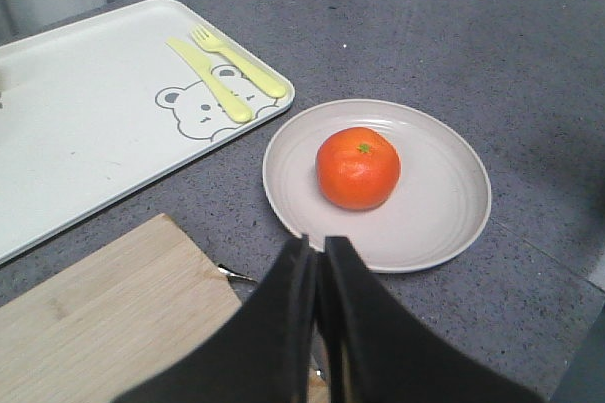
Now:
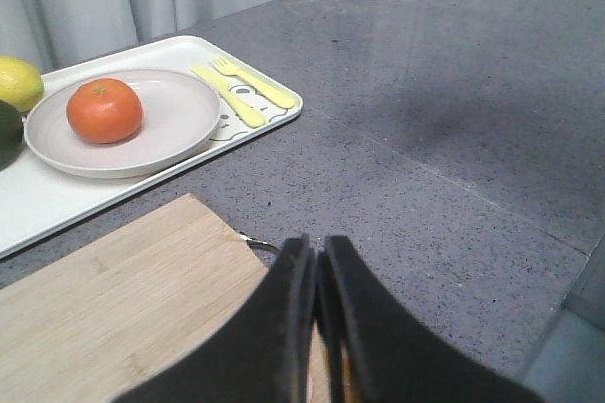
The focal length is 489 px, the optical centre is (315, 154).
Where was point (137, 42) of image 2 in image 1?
[106, 3]
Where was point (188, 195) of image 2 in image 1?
[161, 216]
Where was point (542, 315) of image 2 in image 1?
[555, 371]
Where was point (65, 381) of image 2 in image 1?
out of view
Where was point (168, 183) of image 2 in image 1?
[140, 194]
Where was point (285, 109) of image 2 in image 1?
[274, 98]
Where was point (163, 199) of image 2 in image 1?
[133, 216]
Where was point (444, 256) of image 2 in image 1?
[450, 294]
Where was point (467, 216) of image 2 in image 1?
[475, 242]
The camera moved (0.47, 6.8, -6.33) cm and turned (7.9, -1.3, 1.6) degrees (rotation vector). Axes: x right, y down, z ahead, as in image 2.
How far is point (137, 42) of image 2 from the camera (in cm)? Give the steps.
Same point in image 1: (106, 3)
Lens distortion: small
Without the rotation = (106, 3) rotated by (-7.9, 1.3, -1.6) degrees = (122, 81)
Shift in y = 81 - 42 = 39 px
Pixels from centre = 81 - 154 = -73 px
Depth = (focal length · move down - pixels from centre · move ahead) / shift = (489 · 6.8 - (-73) · (-6.33)) / 39 = (3325.2 - 462.09) / 39 = 2863.11 / 39 = 73.4 cm
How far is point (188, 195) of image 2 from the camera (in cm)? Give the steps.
Same point in image 1: (161, 216)
Lens distortion: small
Without the rotation = (161, 216) rotated by (-7.9, 1.3, -1.6) degrees = (172, 290)
Shift in y = 290 - 195 = 95 px
Pixels from centre = 290 - 154 = 136 px
Depth = (focal length · move down - pixels from centre · move ahead) / shift = (489 · 6.8 - 136 · (-6.33)) / 95 = (3325.2 - (-860.88)) / 95 = 4186.08 / 95 = 44.1 cm
